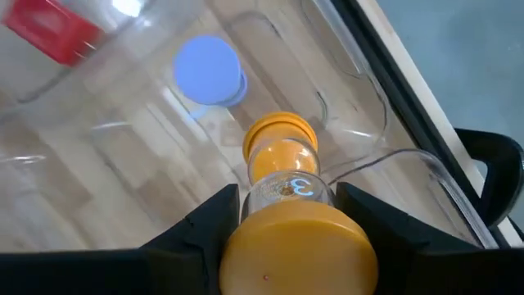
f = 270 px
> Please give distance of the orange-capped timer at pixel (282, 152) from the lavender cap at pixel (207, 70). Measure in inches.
About 3 in.
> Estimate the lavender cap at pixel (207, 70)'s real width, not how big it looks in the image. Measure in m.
Something like 0.05 m.
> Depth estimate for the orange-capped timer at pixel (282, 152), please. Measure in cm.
The orange-capped timer at pixel (282, 152) sits about 12 cm away.
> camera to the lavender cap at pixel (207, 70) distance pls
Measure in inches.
Roughly 7 in.
